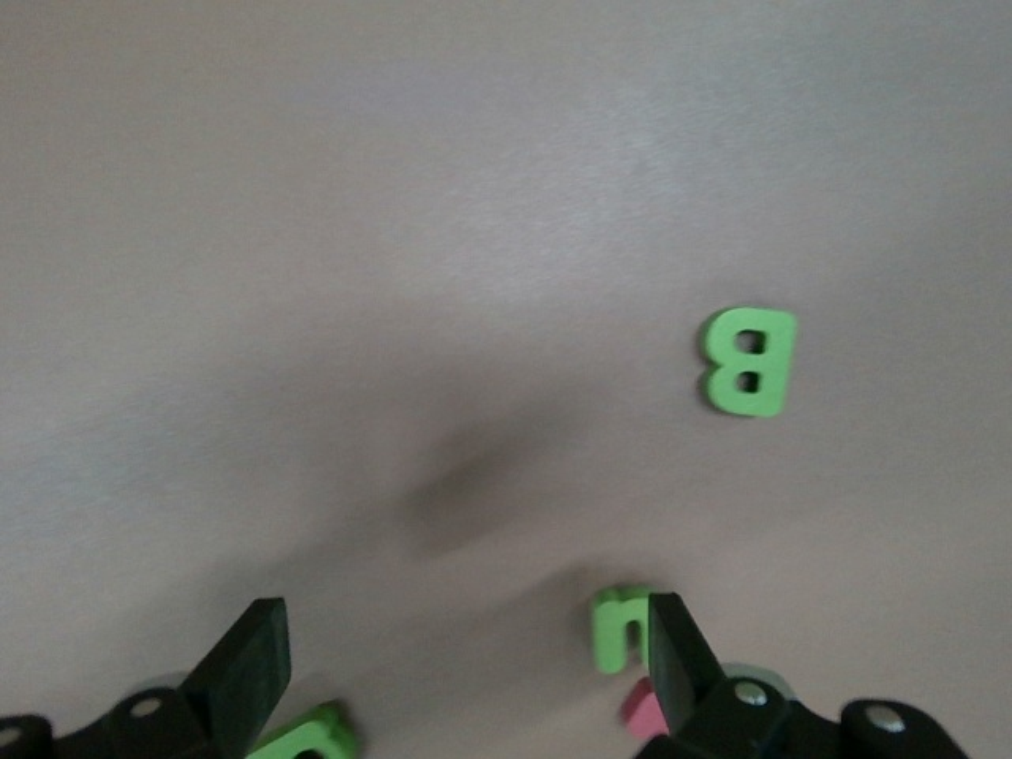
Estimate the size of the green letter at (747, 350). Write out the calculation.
Actual span ≈ 3.1 cm
Endpoints: (741, 415), (752, 309)
Apparent span = √((752 − 741)² + (415 − 309)²) = 107 px
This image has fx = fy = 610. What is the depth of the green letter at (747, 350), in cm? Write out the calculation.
Depth = focal length × actual span ÷ apparent span = 610 × 3.1 ÷ 107 = 17.7 cm
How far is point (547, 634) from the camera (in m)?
0.19
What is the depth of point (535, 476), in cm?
18.7
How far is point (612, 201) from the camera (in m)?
0.18
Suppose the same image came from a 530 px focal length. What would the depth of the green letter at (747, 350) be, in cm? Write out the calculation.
Depth = focal length × actual span ÷ apparent span = 530 × 3.1 ÷ 107 = 15.4 cm
